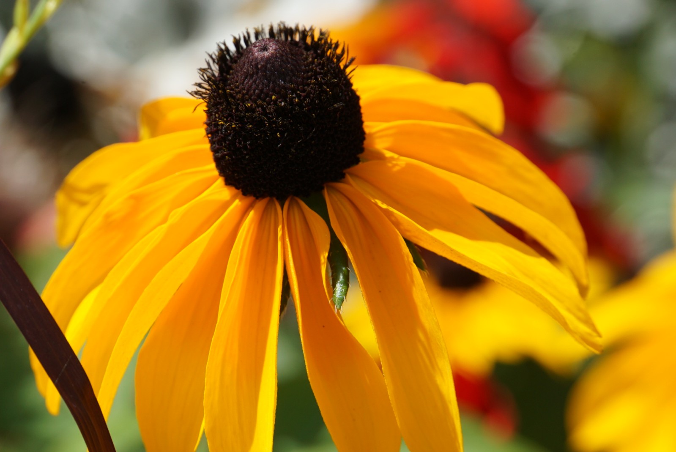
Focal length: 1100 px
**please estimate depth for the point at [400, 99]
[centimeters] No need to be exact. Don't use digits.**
Fourteen centimetres

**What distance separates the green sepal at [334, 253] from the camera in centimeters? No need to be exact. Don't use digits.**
Twelve centimetres

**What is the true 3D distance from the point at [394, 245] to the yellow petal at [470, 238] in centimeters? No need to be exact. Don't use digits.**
One centimetre

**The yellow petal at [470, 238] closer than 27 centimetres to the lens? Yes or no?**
Yes

